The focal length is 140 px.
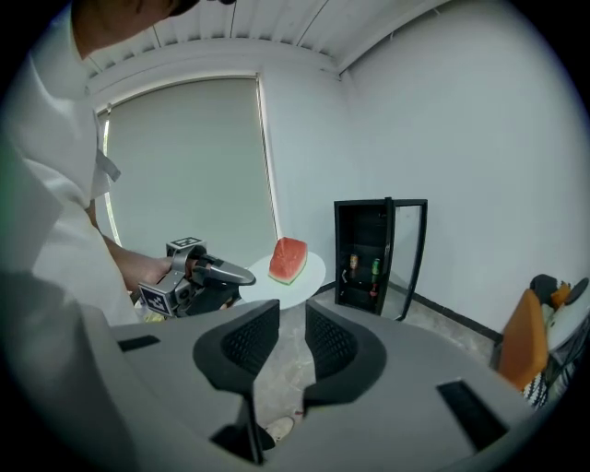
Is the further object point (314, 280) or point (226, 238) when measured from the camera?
point (226, 238)

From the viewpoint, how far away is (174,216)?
959 mm

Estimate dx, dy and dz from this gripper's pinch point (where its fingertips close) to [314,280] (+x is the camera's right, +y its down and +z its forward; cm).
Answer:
(3.7, 1.7, 9.9)

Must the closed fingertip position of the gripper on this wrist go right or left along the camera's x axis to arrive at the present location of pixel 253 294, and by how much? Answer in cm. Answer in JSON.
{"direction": "left", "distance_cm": 6.0}

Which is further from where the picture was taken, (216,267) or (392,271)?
(392,271)

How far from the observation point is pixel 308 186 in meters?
1.26

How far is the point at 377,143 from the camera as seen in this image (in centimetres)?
122.6

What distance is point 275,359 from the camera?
848 mm

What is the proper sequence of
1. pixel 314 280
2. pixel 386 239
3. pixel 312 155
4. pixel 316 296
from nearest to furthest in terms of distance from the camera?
1. pixel 314 280
2. pixel 386 239
3. pixel 312 155
4. pixel 316 296

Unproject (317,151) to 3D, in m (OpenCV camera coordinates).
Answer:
(0.216, -0.806, 1.222)

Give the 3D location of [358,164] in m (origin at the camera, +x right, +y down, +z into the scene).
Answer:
(0.710, -0.796, 1.400)

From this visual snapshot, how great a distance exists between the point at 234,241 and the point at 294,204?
634 mm

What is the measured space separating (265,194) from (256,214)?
0.19 m

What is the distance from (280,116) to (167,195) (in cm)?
121.3

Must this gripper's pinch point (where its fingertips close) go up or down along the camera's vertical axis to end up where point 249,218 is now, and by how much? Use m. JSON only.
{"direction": "up", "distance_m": 0.201}

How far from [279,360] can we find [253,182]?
1.44 metres

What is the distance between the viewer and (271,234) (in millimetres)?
1280

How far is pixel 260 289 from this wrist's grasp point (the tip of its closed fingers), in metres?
0.12

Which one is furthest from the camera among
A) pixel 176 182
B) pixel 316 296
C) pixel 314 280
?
pixel 316 296

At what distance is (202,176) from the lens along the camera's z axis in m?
0.98

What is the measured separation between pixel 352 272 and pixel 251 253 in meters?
0.94

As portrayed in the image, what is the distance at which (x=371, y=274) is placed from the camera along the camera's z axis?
1068mm

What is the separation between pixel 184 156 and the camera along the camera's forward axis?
891 mm

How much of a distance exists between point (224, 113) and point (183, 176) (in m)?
0.65

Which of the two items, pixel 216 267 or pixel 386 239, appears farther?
pixel 386 239

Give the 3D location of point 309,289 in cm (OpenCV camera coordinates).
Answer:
(2.1, 7.9, 19.6)

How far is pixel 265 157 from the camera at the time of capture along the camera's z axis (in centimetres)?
111.2
